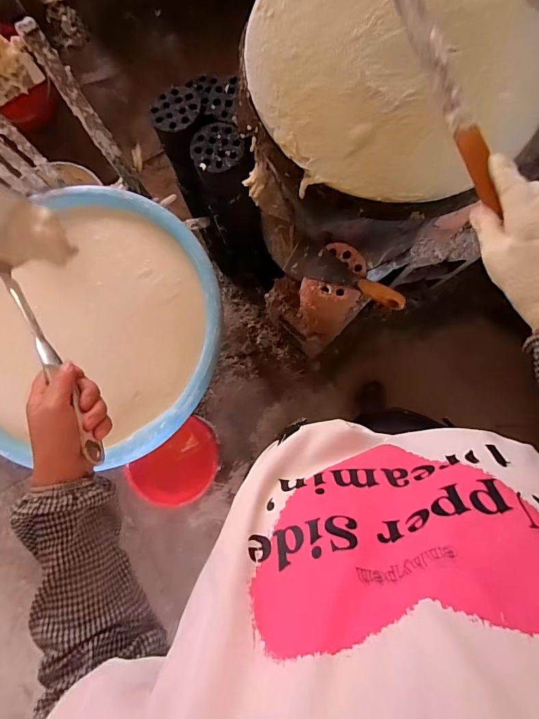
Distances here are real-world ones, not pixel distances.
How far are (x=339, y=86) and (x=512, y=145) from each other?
0.758 ft

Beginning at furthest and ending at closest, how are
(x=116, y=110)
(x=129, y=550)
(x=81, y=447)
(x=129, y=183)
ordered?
1. (x=116, y=110)
2. (x=129, y=550)
3. (x=129, y=183)
4. (x=81, y=447)

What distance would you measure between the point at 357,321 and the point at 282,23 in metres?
0.977

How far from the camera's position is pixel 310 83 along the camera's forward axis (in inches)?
20.52

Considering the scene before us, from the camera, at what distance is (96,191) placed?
2.565ft

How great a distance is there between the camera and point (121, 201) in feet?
2.559

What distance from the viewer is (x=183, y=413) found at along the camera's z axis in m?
0.742

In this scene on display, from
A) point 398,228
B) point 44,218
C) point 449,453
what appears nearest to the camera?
point 449,453

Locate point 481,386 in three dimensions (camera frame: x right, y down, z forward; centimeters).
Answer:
(68.2, 8.5, 134.3)

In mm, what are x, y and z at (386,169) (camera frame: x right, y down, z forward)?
(146, -239, 517)

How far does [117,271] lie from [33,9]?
4.932 feet

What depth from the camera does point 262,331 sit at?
4.593ft

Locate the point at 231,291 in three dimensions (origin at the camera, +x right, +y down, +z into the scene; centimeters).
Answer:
(-13.2, -23.7, 142.8)

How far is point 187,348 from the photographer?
77.7 centimetres

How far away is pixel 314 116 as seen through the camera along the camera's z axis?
520 millimetres

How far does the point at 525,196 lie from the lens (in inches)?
15.26

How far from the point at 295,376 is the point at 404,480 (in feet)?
3.527

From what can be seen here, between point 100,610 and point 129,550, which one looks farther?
point 129,550

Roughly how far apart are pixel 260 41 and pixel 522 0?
340mm

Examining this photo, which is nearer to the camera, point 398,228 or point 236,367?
point 398,228

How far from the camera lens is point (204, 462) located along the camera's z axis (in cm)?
123.1

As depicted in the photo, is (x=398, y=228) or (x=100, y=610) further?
(x=398, y=228)

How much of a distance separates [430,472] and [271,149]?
0.439m
